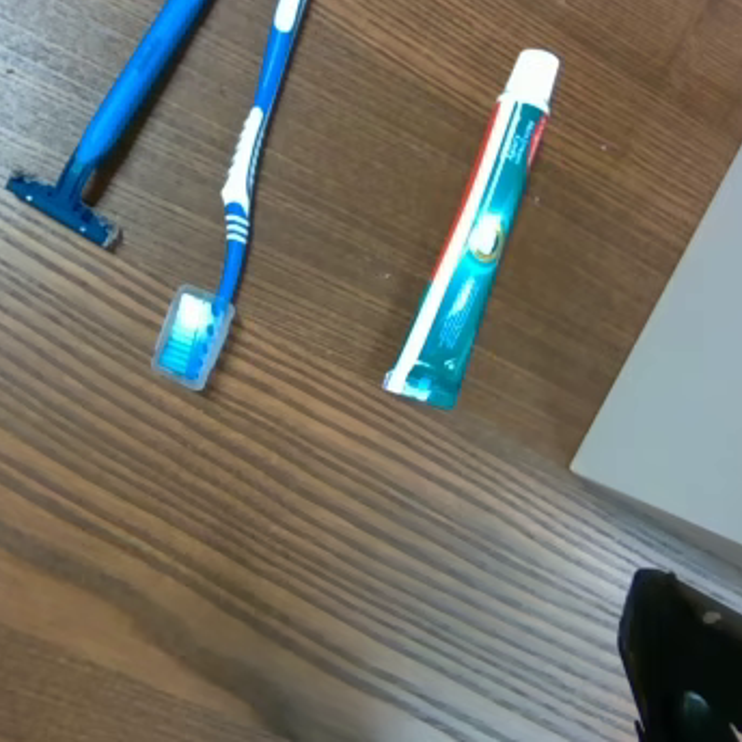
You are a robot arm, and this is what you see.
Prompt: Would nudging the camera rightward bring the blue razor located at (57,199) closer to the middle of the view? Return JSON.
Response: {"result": "no"}

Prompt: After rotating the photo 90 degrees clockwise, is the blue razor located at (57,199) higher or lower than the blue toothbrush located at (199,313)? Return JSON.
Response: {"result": "higher"}

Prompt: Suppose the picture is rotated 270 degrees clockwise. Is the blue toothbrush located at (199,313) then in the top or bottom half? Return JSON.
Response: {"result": "bottom"}

